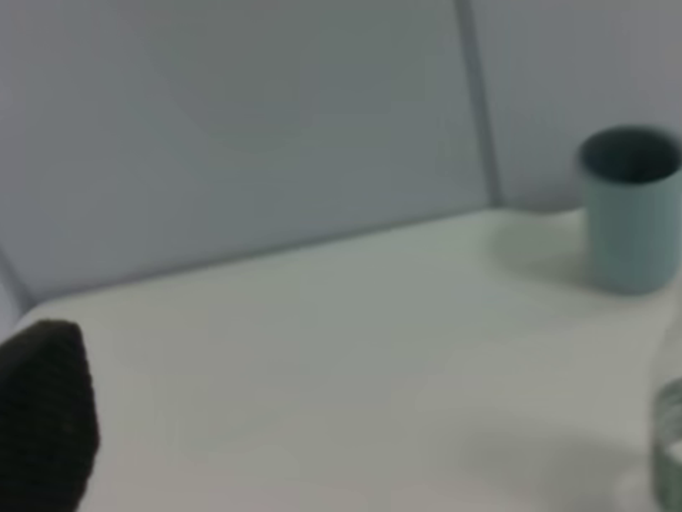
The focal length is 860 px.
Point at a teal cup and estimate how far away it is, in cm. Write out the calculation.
Position in the image: (634, 169)
Edge pixels: (634, 127), (634, 294)
Size in the image = 294 - 127 = 167 px
True size ≈ 11.6 cm
Distance from the camera = focal length × true size / size in the image = 860 × 11.6 / 167 = 59.7 cm
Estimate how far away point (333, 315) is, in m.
0.64
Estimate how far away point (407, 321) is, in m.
0.62
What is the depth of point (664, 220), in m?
0.57
